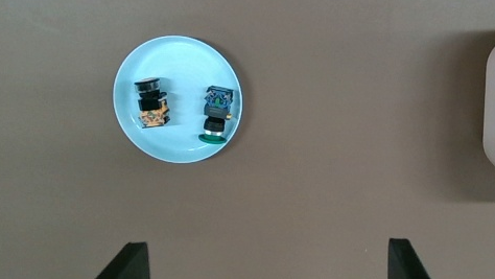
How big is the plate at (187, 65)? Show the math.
Physical size: about 18.7 cm
Edge pixels: (113, 99), (241, 99)
Apparent size = 241 - 113 = 128 px
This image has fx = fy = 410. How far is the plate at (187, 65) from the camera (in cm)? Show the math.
Distance = focal length * physical size / apparent size = 410 * 18.7 / 128 = 59.9 cm
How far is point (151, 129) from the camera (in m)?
0.600
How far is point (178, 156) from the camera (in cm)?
59.9
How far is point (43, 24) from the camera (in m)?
0.579
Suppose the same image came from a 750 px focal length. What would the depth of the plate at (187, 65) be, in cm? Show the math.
Distance = focal length * physical size / apparent size = 750 * 18.7 / 128 = 109.6 cm
